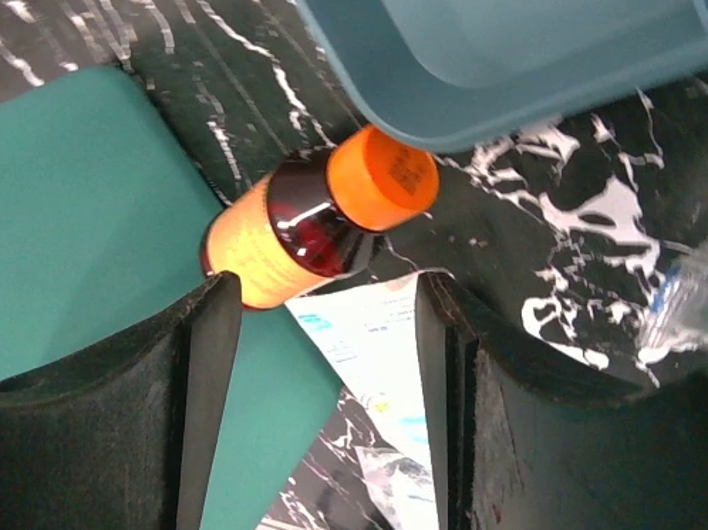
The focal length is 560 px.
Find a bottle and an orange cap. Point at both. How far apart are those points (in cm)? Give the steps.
Bottle: at (307, 228), depth ≈ 16.9 cm
Orange cap: at (383, 182), depth ≈ 15.1 cm
Gap across the image ≈ 2.5 cm
Depth gap = 16.9 − 15.1 = 1.8 cm
Straight-line distance = √(gap across the image² + depth gap²) = √(2.5² + 1.8²) = 3.1 cm
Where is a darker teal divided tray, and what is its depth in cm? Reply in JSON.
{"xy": [478, 7], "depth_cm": 14.1}
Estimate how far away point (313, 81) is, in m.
0.187
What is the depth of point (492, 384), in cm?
7.4
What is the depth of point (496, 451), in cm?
7.1
